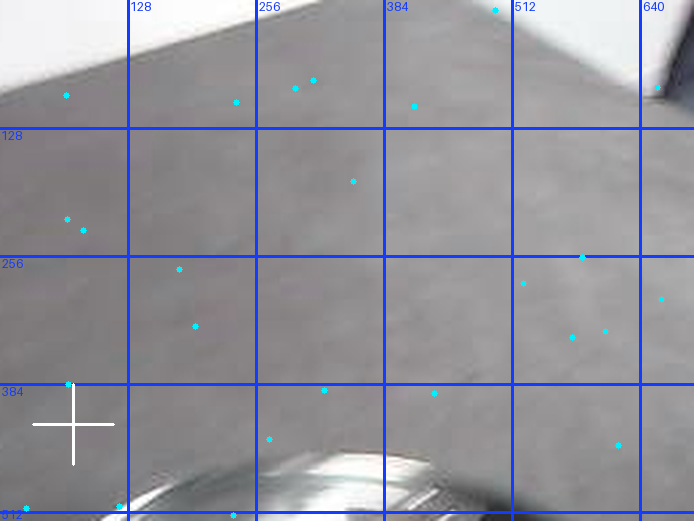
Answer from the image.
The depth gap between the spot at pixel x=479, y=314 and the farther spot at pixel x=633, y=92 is 248 mm.
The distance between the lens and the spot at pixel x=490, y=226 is 660 mm.
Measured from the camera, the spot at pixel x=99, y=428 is 472 mm away.
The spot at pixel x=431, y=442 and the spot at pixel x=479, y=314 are 103 mm apart.
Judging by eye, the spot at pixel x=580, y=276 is 643 mm from the camera.
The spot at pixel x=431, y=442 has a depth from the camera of 510 mm.
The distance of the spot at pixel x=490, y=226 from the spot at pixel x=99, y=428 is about 269 mm.
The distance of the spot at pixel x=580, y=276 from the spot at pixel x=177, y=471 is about 271 mm.
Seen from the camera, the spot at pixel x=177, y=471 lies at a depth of 463 mm.
